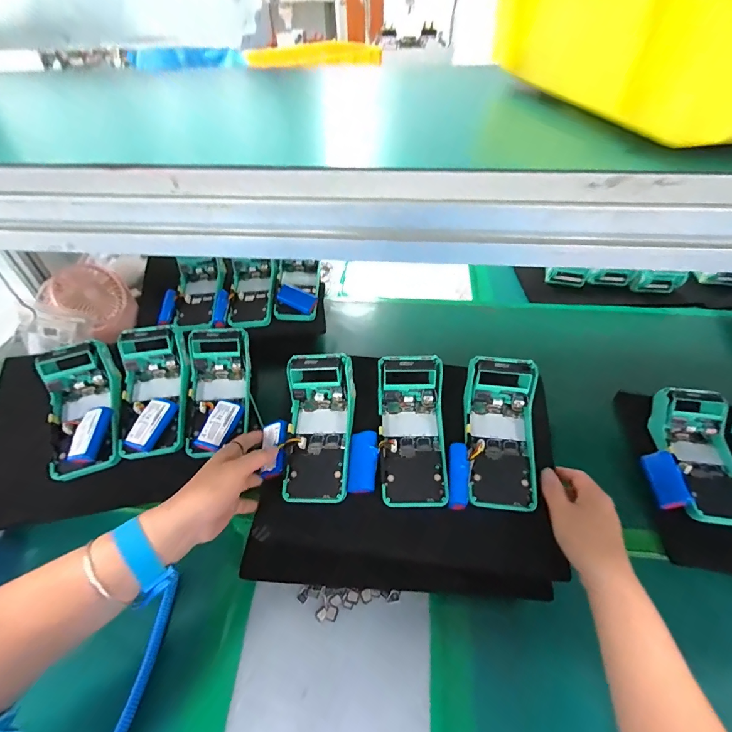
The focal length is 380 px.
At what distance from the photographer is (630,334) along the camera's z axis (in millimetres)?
740

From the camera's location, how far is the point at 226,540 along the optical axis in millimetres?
476

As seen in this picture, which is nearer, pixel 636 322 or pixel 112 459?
pixel 112 459

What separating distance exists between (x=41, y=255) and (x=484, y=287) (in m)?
0.92

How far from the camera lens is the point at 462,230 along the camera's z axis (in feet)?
0.80

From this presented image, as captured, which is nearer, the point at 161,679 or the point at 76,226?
the point at 76,226

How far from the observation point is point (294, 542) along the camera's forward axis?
0.48 m

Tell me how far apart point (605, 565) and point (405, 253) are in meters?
0.33

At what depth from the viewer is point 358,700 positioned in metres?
0.37

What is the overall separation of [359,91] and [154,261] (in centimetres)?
51.1

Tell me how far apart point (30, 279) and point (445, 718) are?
1023 mm

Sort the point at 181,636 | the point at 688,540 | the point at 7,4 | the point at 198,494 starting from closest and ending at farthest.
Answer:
1. the point at 198,494
2. the point at 181,636
3. the point at 688,540
4. the point at 7,4

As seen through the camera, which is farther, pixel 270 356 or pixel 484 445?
pixel 270 356

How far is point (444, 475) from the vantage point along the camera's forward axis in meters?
0.43

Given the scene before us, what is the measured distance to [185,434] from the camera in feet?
1.60

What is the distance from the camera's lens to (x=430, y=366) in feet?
1.49

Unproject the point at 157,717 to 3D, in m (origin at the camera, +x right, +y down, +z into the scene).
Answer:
(-0.202, 0.340, 0.368)

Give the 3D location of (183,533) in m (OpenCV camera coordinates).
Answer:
(-0.167, 0.153, 0.346)

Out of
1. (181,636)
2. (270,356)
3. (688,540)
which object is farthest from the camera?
(270,356)

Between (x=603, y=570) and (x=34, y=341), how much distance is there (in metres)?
0.83

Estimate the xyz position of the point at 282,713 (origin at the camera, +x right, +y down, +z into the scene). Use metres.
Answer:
(-0.079, 0.327, 0.357)

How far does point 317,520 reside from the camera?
488 millimetres

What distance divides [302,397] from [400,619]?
0.879 ft
